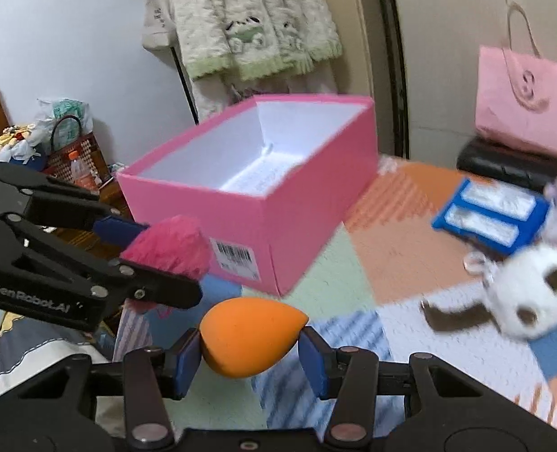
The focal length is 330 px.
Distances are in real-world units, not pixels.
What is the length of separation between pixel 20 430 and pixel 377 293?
29.3 cm

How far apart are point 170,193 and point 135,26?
135.1 centimetres

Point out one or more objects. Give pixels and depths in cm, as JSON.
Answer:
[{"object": "pompom", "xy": [171, 246], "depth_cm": 17.5}, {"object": "orange egg-shaped sponge", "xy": [248, 336], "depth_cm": 13.2}, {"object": "box", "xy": [252, 201], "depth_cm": 25.2}]

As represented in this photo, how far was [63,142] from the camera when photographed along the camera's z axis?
105.1 centimetres

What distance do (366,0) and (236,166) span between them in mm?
979

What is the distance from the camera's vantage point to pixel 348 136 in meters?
0.37

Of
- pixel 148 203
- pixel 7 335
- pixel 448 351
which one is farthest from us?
pixel 7 335

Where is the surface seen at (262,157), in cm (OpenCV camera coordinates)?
(-2.6, -11.9, 57.7)

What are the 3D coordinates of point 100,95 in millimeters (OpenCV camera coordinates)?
(-732, -574, 1204)

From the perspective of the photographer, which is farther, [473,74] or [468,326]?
[473,74]

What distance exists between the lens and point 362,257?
13.40 inches

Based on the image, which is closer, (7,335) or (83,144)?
(7,335)

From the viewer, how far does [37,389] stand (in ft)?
0.20

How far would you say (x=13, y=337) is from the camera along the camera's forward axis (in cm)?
61.6

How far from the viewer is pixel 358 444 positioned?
0.167 ft

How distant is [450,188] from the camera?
1.395 ft

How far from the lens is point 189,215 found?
30.7 centimetres

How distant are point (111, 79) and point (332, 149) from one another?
4.239 feet
